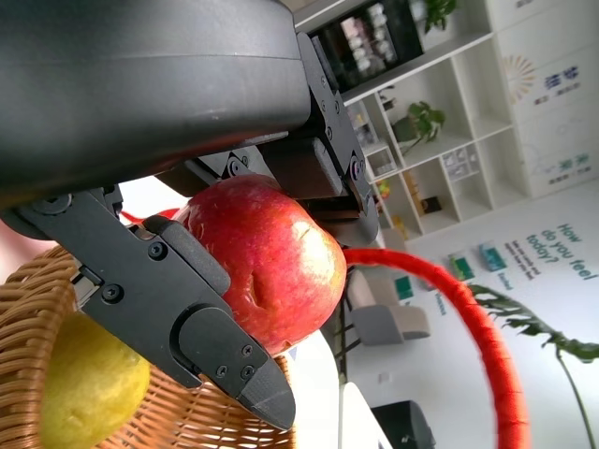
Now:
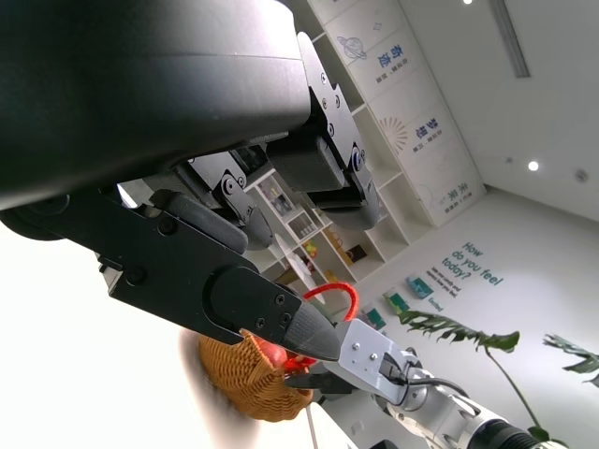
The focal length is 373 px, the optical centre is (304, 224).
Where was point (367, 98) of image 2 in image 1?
[497, 26]
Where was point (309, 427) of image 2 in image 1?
[338, 411]
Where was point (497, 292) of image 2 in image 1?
[584, 287]
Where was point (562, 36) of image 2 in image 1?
out of view
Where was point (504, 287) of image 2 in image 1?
[593, 284]
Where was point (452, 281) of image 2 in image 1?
[533, 261]
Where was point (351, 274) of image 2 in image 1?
[419, 225]
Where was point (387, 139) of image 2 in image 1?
[505, 83]
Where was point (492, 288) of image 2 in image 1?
[580, 282]
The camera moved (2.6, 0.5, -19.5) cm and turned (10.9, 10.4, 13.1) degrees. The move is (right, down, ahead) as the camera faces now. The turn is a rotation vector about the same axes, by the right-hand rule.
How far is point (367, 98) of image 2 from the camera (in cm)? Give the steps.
In image 1: (497, 26)
Lens distortion: small
Corrected for the turn = (497, 26) rotated by (-10.9, -10.4, -13.1) degrees = (372, 93)
Parallax in x = 372 - 367 = 5 px, too small to triangulate
Estimated depth ~ 352.5 cm
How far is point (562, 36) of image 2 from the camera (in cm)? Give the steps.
In image 1: out of view, so can't triangulate
Estimated depth ~ 218.4 cm
